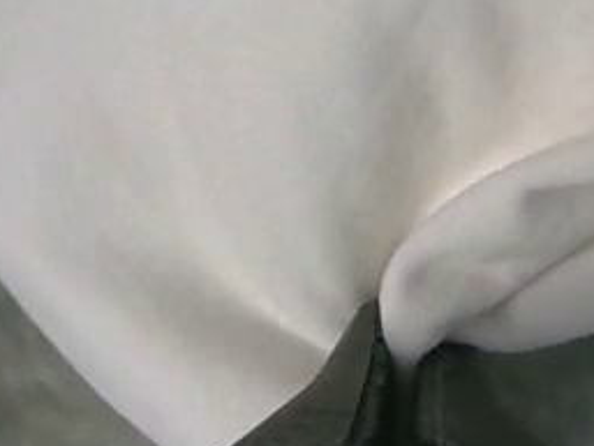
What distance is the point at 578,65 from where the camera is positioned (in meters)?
0.117

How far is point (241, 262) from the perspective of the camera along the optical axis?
18.0cm

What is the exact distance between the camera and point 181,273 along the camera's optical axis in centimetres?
19.7

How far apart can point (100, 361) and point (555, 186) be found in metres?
0.144

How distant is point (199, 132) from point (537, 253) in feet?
0.279

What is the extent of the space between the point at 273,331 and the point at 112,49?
69 millimetres

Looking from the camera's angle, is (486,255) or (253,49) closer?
(486,255)

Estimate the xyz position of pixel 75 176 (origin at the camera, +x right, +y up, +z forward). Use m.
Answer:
(-0.051, 0.011, 0.221)

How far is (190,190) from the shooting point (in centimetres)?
18.8

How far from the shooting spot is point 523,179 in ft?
0.369

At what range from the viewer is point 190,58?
0.177 metres

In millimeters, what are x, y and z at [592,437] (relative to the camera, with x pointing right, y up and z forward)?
(54, -40, 161)

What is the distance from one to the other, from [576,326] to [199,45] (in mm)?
90

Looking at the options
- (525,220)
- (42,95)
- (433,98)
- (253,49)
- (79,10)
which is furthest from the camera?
(42,95)

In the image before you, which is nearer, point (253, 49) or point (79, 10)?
point (253, 49)

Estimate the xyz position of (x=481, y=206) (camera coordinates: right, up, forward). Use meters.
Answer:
(0.024, 0.002, 0.116)

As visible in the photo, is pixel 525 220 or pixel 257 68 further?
pixel 257 68

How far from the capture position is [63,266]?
0.750ft

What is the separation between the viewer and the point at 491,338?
125 millimetres

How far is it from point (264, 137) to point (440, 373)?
71 millimetres

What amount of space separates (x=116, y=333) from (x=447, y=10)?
4.74 inches

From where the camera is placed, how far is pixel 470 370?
110 mm

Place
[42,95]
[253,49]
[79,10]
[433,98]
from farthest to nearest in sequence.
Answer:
[42,95] → [79,10] → [253,49] → [433,98]
